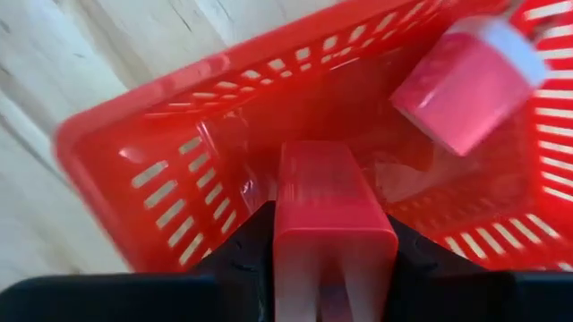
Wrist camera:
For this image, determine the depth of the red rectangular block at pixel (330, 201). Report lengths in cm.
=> 7.1 cm
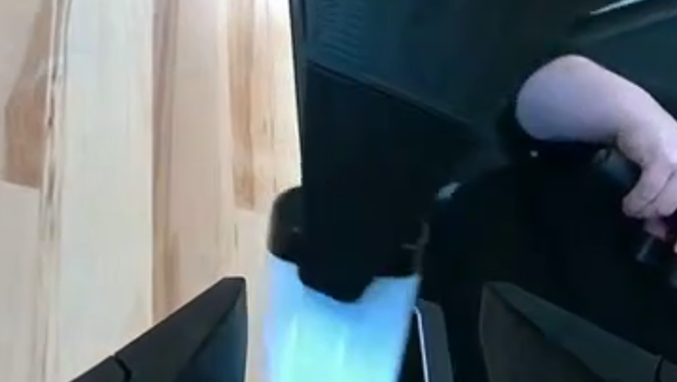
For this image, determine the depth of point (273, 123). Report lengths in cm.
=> 30.4 cm
